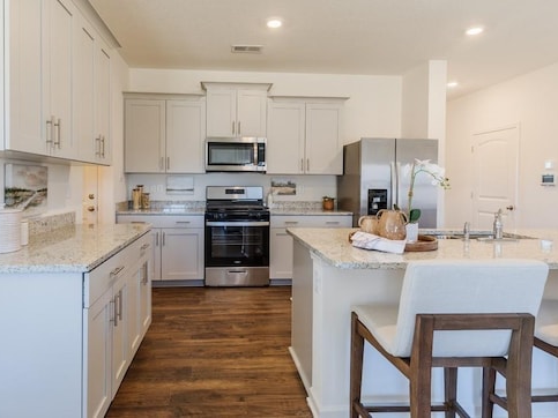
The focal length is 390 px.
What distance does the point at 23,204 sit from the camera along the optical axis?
87.9 inches

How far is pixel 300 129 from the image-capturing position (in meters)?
4.73

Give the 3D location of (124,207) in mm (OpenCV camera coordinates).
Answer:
(-1799, -20, 4425)

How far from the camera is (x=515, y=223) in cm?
530

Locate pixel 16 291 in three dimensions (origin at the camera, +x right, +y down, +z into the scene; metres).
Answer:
(-1.04, 0.33, 1.48)

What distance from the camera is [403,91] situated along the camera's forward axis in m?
5.20

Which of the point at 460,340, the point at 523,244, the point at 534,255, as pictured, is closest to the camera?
the point at 460,340

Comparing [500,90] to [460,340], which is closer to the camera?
[460,340]

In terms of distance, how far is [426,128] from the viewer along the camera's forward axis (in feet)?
15.2

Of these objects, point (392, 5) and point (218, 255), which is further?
point (218, 255)

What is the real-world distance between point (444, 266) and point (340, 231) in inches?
51.0

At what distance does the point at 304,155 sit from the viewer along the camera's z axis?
4.77 metres

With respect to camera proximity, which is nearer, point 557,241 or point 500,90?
point 557,241

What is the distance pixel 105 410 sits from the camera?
6.06ft

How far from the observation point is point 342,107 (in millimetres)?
4826

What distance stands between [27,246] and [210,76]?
3441mm

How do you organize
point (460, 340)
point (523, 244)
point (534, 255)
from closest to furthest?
point (460, 340) < point (534, 255) < point (523, 244)

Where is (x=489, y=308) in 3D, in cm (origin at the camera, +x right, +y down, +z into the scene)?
(69, 33, 135)

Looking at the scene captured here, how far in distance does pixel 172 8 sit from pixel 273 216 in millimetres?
2332

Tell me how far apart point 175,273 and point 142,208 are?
0.89 meters

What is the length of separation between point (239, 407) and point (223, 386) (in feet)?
0.74

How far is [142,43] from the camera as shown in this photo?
3.85m

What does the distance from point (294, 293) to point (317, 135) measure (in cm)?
259
